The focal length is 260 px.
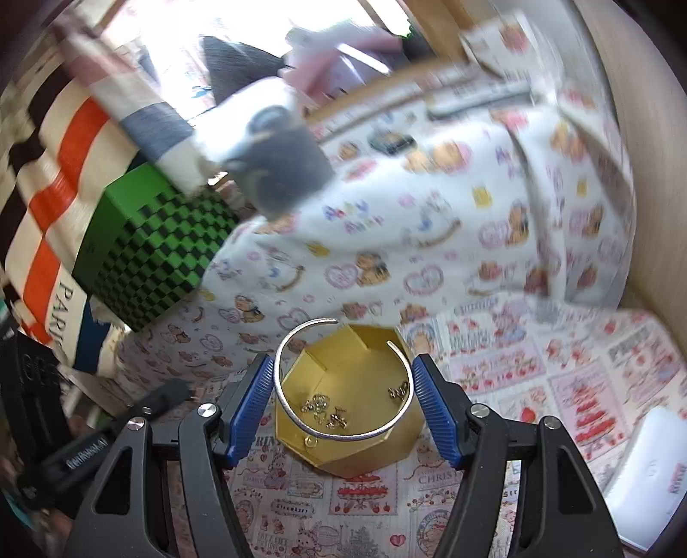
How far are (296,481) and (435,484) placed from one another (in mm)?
117

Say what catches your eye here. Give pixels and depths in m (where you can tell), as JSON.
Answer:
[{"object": "silver open bangle", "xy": [343, 437]}, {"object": "gold octagonal box", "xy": [365, 459], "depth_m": 0.145}, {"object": "patterned tablecloth", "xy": [579, 386]}, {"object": "striped bag", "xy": [64, 274]}]

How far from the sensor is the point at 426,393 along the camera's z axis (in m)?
0.099

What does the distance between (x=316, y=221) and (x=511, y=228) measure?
6.09 inches

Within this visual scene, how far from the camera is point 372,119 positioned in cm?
22.9

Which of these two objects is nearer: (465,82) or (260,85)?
(260,85)

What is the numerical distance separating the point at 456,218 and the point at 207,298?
0.801 ft

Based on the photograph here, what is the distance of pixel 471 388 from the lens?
0.546 feet

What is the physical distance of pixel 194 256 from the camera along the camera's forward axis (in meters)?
0.226

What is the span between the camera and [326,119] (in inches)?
9.84

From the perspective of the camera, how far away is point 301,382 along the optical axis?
236 mm

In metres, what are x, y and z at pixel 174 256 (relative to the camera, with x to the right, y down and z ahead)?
(-0.154, -0.030, 0.204)

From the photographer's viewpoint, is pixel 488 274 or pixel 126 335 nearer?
pixel 488 274

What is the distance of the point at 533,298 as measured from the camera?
0.194 meters

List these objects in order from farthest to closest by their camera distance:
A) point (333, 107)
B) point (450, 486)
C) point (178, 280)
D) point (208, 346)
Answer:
point (208, 346) > point (333, 107) > point (178, 280) > point (450, 486)

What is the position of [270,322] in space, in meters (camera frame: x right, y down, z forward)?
(-0.077, 0.035, 0.267)

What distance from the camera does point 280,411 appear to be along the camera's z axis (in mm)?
201

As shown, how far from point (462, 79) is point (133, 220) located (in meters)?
0.348
